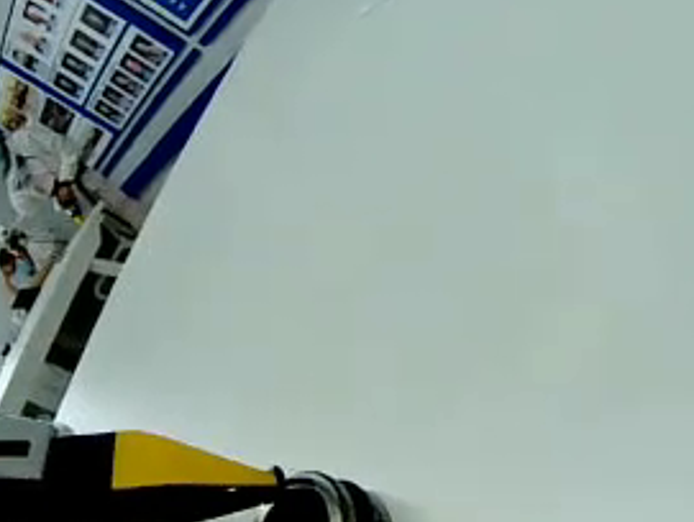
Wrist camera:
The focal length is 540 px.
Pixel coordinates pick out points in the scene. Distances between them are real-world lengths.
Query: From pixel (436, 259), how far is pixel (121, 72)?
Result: roughly 3.297 meters
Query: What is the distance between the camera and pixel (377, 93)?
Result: Depth: 0.302 meters.
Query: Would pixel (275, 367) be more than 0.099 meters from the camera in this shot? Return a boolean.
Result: True
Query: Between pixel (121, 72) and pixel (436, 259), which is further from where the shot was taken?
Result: The more distant is pixel (121, 72).
